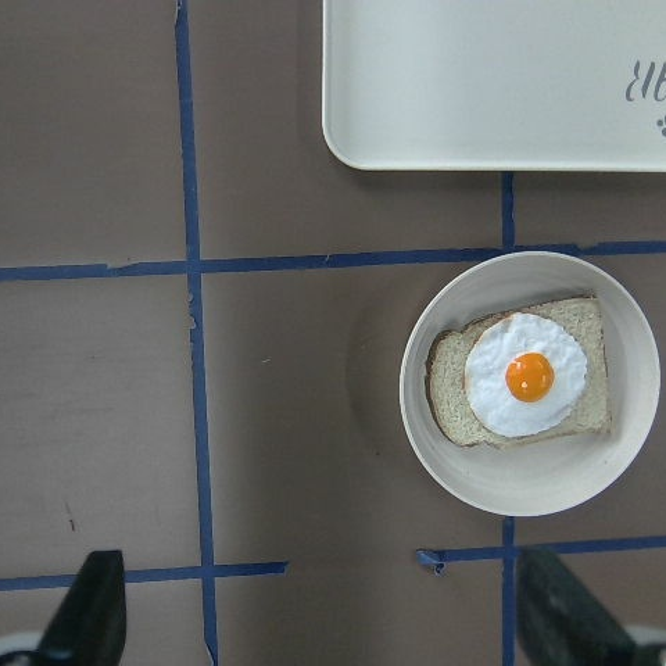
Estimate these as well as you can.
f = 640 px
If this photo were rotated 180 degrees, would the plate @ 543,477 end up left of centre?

yes

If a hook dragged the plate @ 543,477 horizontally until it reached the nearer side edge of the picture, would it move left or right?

right

